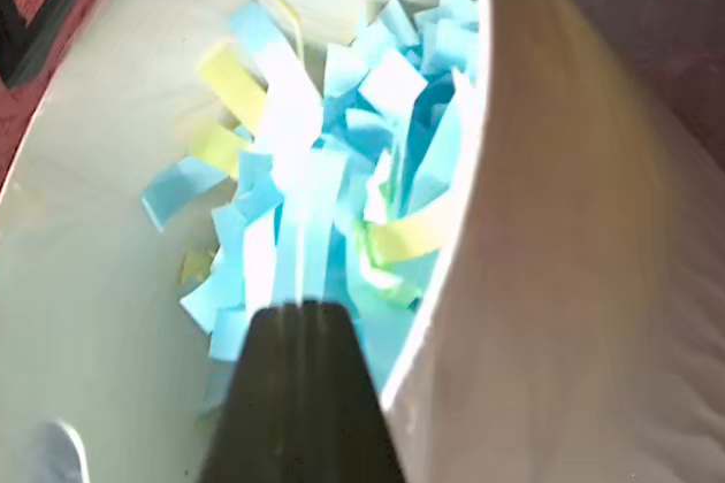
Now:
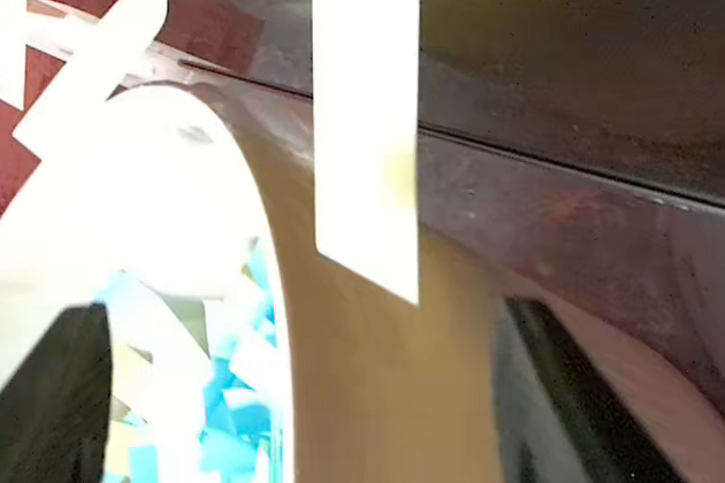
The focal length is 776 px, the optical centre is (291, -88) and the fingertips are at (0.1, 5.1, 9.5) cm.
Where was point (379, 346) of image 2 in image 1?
[561, 51]
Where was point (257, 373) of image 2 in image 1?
[391, 92]
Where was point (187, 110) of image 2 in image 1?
out of view
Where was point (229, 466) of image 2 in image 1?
[349, 165]
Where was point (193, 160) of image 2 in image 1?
out of view
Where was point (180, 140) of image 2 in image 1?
out of view
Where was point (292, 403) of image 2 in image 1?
[492, 54]
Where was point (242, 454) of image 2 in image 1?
[360, 160]
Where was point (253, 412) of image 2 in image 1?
[372, 132]
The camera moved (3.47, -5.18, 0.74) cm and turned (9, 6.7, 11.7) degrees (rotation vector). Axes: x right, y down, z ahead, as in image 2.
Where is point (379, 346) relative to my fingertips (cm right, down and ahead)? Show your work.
Match in image 1: (561, 51)
Lens distortion: small, but non-square pixels can throw off triangulation
Depth by eye ≈ 20.7 cm
Right of the camera ≈ 2.4 cm
Down from the camera ≈ 10.8 cm
From the fingertips = (right, down, depth) − fingertips = (2.4, 10.8, 20.7) − (0.1, 5.1, 9.5) = (2.3, 5.7, 11.2) cm
Between the fingers? no
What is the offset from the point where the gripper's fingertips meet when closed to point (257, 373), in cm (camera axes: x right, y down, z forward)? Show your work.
Match in image 1: (391, 92)
Lens distortion: small, but non-square pixels can throw off triangulation
Depth by eye ≈ 29.6 cm
Right of the camera ≈ -1.3 cm
Down from the camera ≈ 16.4 cm
From the fingertips = (right, down, depth) − fingertips = (-1.3, 16.4, 29.6) − (0.1, 5.1, 9.5) = (-1.4, 11.3, 20.1) cm
Between the fingers? no
